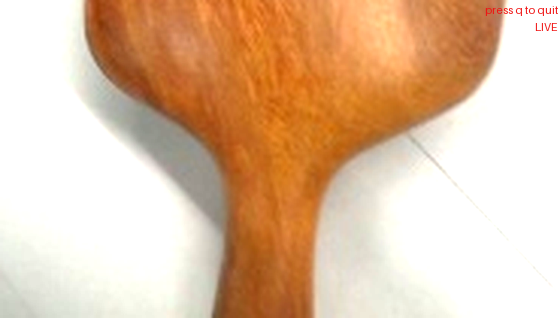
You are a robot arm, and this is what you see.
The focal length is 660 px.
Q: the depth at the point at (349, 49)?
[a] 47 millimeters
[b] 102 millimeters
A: [b]
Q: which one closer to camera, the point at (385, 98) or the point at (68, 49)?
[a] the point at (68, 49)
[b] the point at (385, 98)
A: [b]
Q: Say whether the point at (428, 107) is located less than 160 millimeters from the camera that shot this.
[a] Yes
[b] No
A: [a]
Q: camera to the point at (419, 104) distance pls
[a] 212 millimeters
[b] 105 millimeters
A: [b]
